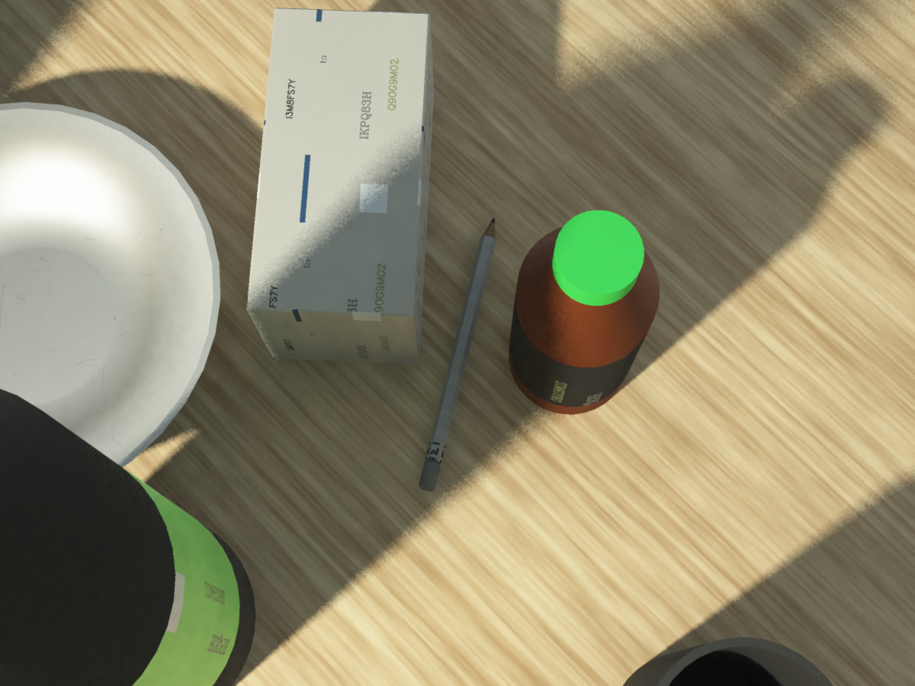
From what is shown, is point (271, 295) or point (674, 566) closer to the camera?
point (271, 295)

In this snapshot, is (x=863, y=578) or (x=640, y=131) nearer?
(x=863, y=578)

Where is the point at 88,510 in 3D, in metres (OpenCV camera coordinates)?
(-0.088, 0.040, 0.309)

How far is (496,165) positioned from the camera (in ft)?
1.93

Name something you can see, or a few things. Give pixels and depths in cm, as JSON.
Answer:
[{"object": "bottle", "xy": [581, 312], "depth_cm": 45.1}, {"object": "pencil", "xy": [458, 360], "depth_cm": 55.7}]

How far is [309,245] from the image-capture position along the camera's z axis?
502 millimetres

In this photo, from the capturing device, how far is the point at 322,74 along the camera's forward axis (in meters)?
0.52

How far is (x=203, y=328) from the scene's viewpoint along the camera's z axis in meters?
0.54

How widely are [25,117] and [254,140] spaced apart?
0.10 m

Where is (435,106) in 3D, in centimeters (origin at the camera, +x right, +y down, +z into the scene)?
(-1.0, -10.9, 59.7)

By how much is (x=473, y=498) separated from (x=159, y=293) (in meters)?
0.16

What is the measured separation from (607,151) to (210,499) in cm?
23.5

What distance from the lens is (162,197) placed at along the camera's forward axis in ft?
1.83

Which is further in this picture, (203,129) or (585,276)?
(203,129)

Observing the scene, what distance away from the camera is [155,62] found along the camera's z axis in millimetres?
604

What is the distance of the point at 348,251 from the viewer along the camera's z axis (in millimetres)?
501

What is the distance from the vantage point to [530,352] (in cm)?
49.6

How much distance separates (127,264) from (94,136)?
0.187ft
